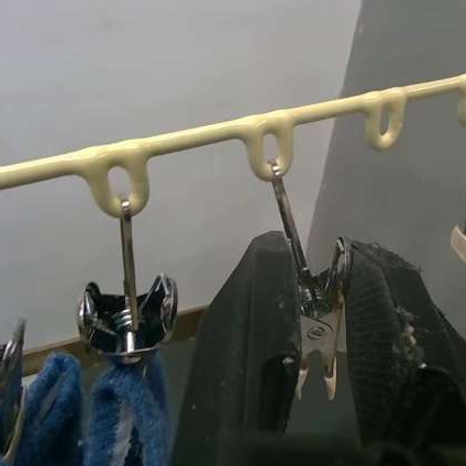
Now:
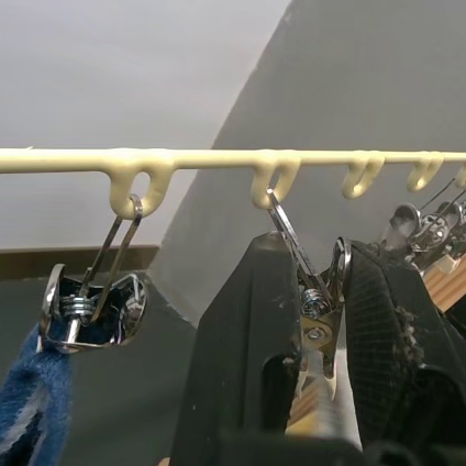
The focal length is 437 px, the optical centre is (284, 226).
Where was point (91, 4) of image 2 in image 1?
[184, 82]
